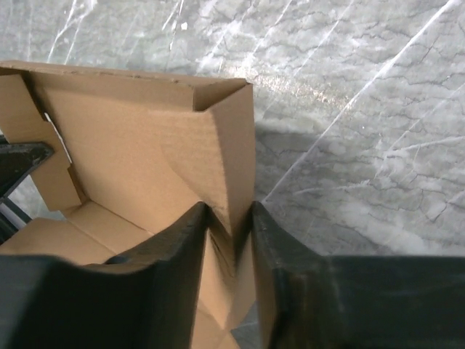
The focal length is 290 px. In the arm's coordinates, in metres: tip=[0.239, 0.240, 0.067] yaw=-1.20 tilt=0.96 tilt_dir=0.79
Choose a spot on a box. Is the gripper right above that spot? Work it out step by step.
Box: pixel (147, 145)
Going straight down, the gripper lands at: (271, 198)
Offset right in the picture ≈ -0.053 m
Offset up in the picture ≈ 0.035 m
Picture right, in the arm's axes = (cos(yaw), sin(yaw)) = (cos(-1.20), sin(-1.20)) = (0.362, -0.932)
Picture up, in the arm's axes = (-sin(yaw), cos(yaw)) = (0.932, 0.362)
Move = offset right × picture right + offset up × picture up = -0.053 × (0.362, -0.932) + 0.035 × (0.932, 0.362) = (0.013, 0.062) m
Target = tip + move = (0.239, 0.240) + (0.013, 0.062) = (0.252, 0.302) m
Length of the move = √(0.013² + 0.062²) = 0.063 m
Lined up (within 0.02 m)? 0.063 ≥ 0.02, so no
